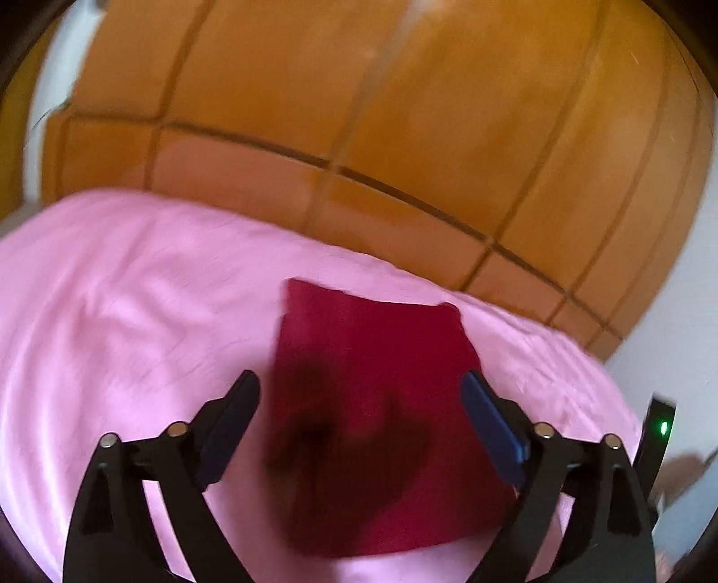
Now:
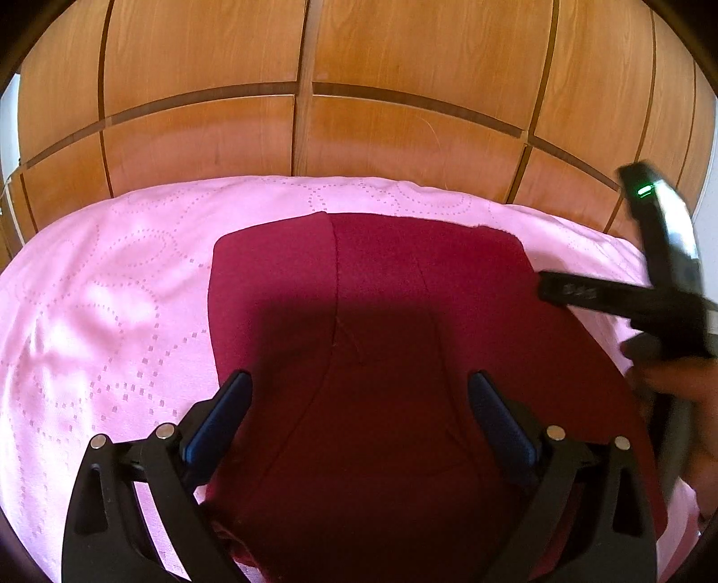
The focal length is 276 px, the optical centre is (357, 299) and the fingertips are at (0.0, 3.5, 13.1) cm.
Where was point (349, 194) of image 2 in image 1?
[344, 268]
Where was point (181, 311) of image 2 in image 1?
[230, 322]
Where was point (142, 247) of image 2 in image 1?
[192, 261]
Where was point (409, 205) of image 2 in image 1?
[384, 285]
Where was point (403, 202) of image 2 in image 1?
[380, 281]
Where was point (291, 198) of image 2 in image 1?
[304, 259]
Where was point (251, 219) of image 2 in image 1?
[277, 268]
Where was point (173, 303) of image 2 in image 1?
[224, 314]
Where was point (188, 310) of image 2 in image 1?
[234, 322]
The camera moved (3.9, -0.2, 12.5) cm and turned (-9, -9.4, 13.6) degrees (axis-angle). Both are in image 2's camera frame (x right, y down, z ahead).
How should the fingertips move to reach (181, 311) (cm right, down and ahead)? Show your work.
In image 1: (230, 322)
Lens distortion: too large to triangulate
Depth by eye ≈ 16.5 cm
Right of the camera ≈ -12.4 cm
Down from the camera ≈ 0.9 cm
Offset = (right, down, depth) - fingertips = (-12.4, 0.9, 16.5) - (0.0, 3.5, 13.1) = (-12.4, -2.6, 3.4) cm
Between the fingers? no
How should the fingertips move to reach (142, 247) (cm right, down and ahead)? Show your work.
In image 1: (192, 261)
Lens distortion: too large to triangulate
Depth by eye ≈ 20.9 cm
Right of the camera ≈ -21.5 cm
Down from the camera ≈ -5.1 cm
Offset = (right, down, depth) - fingertips = (-21.5, -5.1, 20.9) - (0.0, 3.5, 13.1) = (-21.5, -8.6, 7.8) cm
Between the fingers? no
